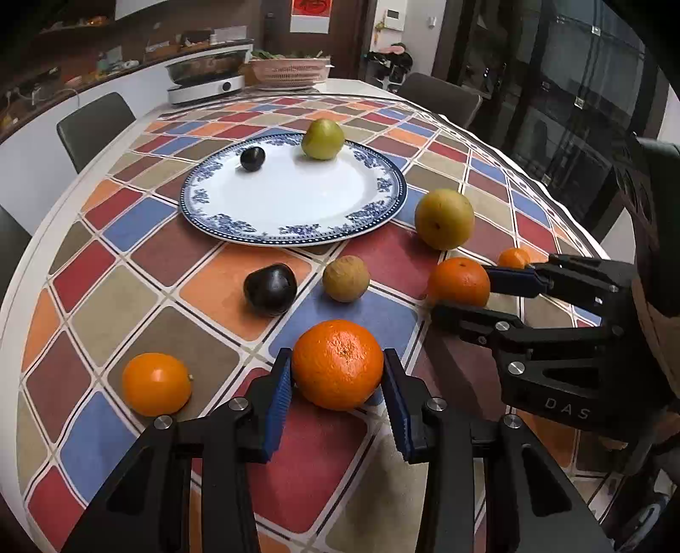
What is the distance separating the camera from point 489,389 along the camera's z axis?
0.426 ft

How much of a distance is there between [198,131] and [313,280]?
0.400m

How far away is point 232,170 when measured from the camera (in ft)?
0.796

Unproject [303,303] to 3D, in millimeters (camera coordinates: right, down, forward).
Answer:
(-21, 8, 157)

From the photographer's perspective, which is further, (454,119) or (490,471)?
(454,119)

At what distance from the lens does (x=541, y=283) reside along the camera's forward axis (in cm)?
12.4

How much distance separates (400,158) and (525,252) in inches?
8.33

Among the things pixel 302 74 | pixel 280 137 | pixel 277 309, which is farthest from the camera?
pixel 302 74

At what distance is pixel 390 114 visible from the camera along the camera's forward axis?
482 mm

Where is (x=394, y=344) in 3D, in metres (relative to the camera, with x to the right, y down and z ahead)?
(0.033, 0.031, 0.145)

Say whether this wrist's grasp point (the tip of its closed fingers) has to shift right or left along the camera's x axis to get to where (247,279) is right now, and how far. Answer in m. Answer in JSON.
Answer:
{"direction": "left", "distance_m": 0.049}

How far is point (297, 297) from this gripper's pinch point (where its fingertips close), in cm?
4.7

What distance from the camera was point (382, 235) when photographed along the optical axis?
203 millimetres

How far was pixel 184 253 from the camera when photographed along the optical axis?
0.172 metres

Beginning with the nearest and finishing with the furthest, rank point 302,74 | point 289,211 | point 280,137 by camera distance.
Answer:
1. point 289,211
2. point 280,137
3. point 302,74

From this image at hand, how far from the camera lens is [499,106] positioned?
1067 millimetres

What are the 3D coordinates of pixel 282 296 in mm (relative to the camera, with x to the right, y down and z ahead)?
(-29, 4, 138)

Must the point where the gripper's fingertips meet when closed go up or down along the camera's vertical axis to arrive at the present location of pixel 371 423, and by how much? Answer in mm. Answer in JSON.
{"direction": "down", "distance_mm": 31}

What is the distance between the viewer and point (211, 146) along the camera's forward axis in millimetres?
302

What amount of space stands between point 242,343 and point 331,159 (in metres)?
0.230

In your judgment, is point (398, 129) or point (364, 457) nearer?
point (364, 457)

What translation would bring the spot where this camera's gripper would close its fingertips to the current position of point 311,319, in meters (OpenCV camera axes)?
(-0.015, -0.017, 0.020)

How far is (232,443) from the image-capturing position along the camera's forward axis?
0.057 m

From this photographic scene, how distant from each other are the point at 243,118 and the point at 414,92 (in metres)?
0.651

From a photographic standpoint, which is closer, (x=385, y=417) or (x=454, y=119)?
(x=385, y=417)

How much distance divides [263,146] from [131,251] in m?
0.199

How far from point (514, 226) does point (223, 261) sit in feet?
0.992
